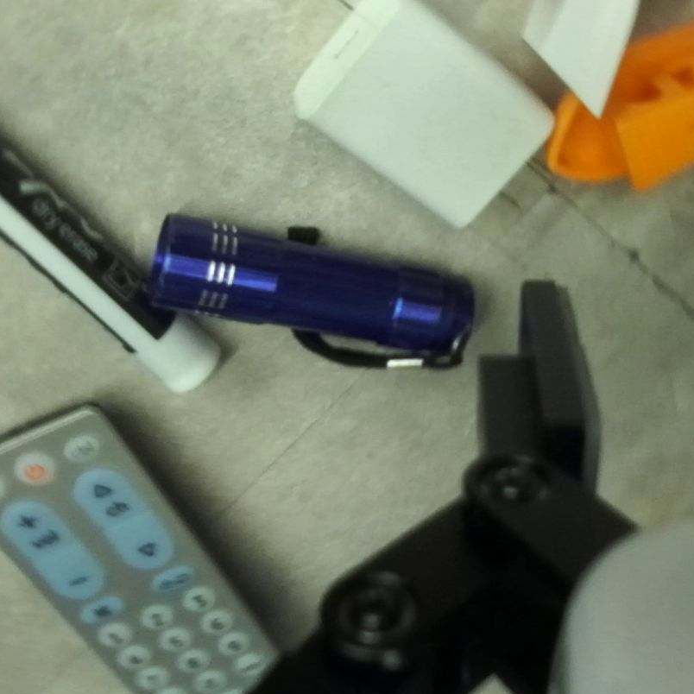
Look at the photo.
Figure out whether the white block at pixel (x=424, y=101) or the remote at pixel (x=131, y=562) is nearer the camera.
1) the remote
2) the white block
2
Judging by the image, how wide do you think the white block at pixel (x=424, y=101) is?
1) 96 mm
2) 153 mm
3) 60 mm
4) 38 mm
4
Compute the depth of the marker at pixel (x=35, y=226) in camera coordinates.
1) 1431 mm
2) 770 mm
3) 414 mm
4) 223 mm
4
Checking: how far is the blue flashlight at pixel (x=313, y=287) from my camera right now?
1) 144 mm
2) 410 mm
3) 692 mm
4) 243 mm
4
